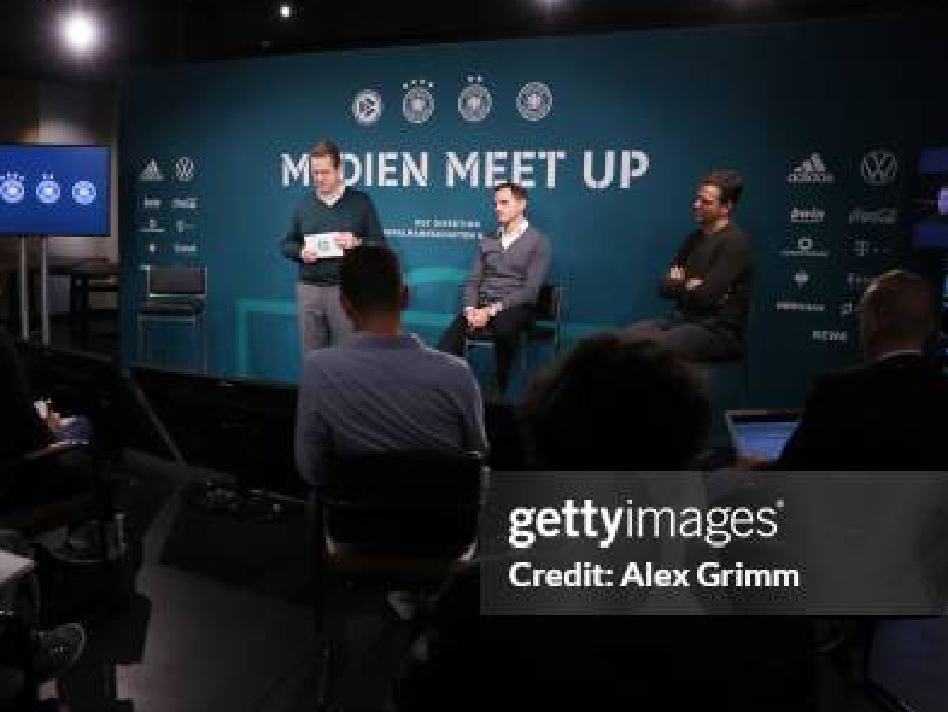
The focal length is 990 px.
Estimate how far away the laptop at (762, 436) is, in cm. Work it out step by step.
Opposite edges: (725, 419), (799, 419)
Real size ≈ 21.1 cm
Apparent size = 799 - 725 = 74 px
Distance from the camera = focal length · real size / apparent size = 990 · 21.1 / 74 = 282.3 cm
